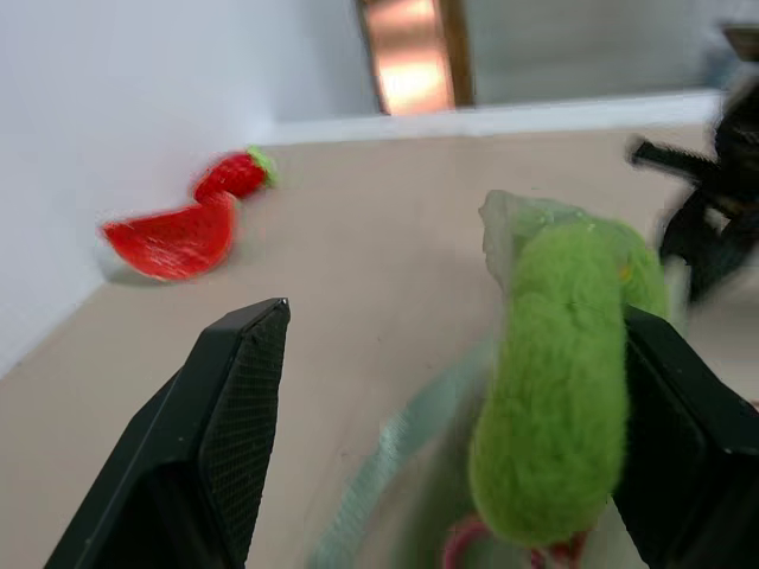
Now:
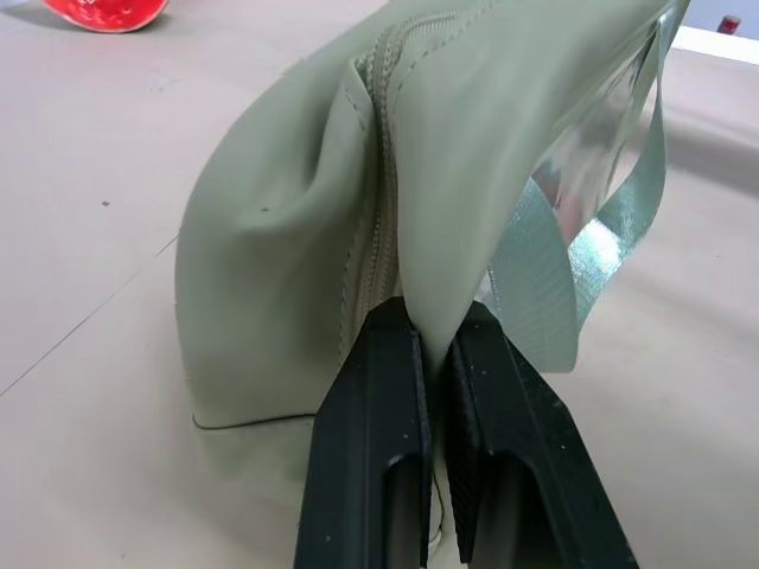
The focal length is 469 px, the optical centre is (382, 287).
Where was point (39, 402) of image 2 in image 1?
out of view
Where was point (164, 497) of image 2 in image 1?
out of view
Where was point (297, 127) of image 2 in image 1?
out of view
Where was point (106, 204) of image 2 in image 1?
hidden
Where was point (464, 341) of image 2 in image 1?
on the gripper
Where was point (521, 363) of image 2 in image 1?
on the gripper
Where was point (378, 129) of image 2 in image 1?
moved
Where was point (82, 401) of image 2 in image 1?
out of view
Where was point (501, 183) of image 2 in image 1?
out of view
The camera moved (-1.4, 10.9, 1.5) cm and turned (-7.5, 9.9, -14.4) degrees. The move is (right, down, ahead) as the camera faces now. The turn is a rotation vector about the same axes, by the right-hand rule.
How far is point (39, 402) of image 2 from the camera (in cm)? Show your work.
Same point in image 1: out of view, so can't triangulate
Depth by eye: about 19.6 cm
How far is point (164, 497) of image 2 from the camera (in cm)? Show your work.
Same point in image 1: out of view, so can't triangulate
Depth by eye: about 17.3 cm
